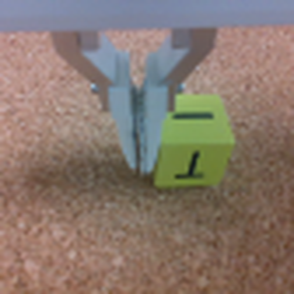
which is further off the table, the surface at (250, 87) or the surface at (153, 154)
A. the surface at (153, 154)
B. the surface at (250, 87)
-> A
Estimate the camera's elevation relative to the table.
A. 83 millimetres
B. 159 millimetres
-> B
